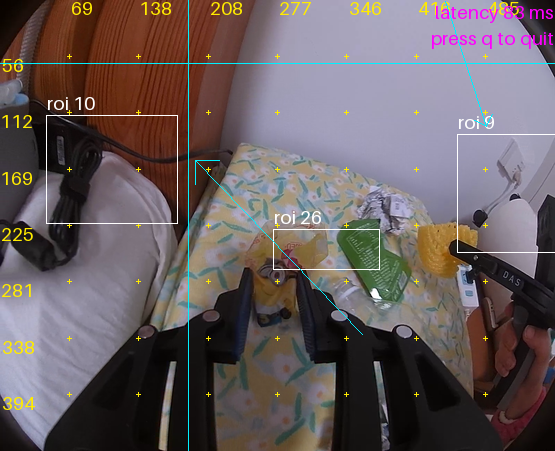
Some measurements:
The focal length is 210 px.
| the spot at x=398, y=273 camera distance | 19.4 cm |
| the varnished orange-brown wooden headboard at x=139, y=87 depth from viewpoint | 13.0 cm |
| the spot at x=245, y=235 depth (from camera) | 20.2 cm |
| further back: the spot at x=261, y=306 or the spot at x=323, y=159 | The spot at x=323, y=159 |
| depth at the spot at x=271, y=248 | 11.9 cm |
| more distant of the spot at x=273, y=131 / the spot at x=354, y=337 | The spot at x=273, y=131 |
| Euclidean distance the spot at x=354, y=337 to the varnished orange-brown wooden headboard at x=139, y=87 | 22.7 cm |
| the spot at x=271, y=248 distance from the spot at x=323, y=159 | 29.5 cm |
